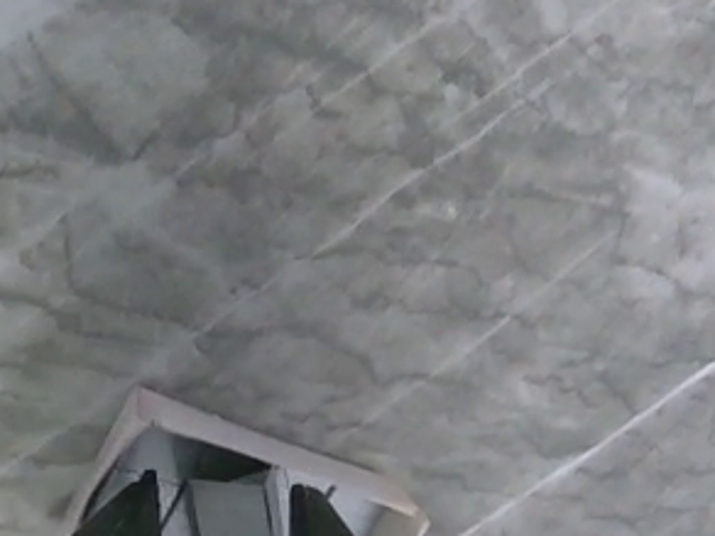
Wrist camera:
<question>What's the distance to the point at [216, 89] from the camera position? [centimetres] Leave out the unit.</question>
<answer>13.8</answer>
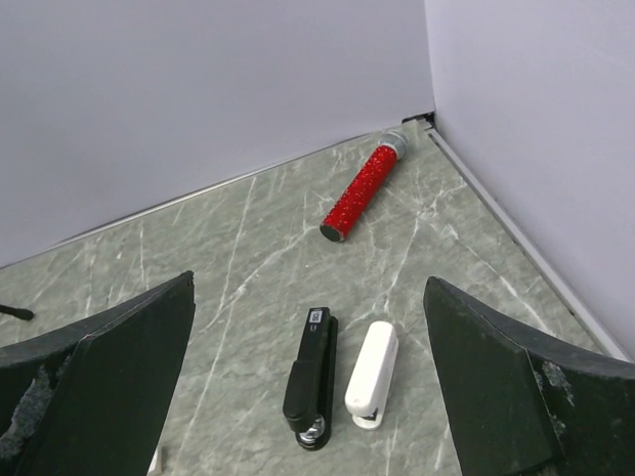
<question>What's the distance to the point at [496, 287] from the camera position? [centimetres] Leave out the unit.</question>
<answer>47.1</answer>
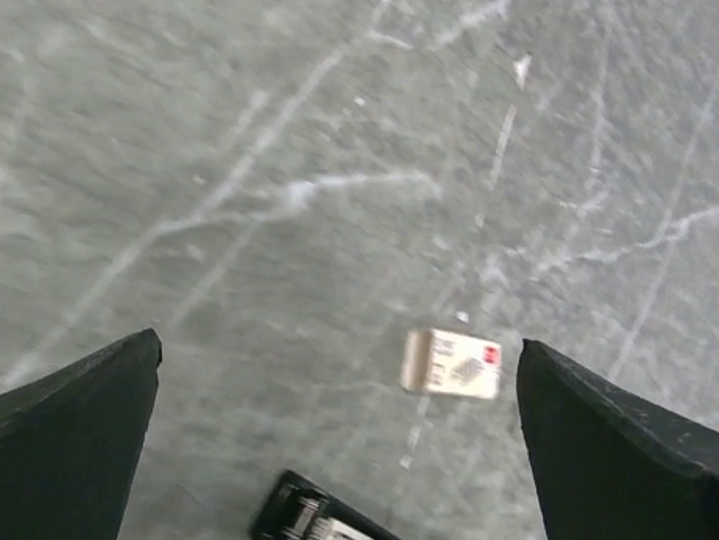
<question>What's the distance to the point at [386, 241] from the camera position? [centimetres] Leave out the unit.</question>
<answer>30.8</answer>
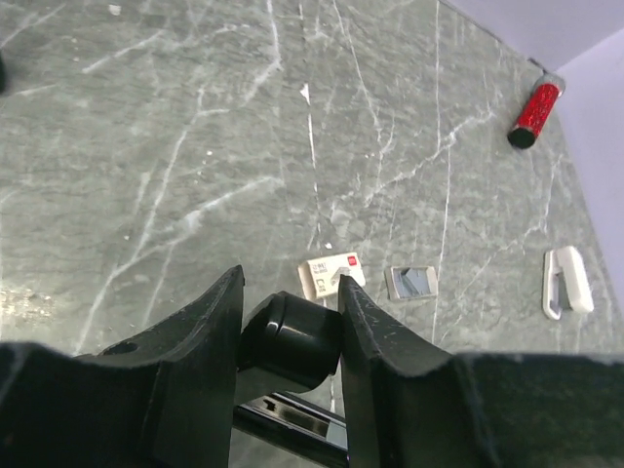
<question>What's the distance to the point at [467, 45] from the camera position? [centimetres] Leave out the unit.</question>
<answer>62.5</answer>
